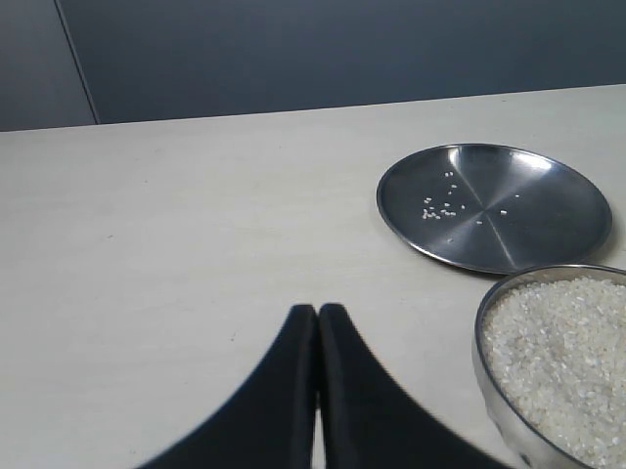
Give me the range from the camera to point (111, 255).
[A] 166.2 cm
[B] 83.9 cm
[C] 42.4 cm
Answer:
[C]
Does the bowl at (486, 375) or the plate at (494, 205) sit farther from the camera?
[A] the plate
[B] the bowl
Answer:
[A]
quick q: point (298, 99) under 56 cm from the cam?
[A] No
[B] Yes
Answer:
[A]
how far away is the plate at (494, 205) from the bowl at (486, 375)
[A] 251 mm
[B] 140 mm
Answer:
[A]
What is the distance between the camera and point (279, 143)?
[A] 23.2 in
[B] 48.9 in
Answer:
[A]
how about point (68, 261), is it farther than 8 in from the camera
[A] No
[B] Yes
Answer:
[B]
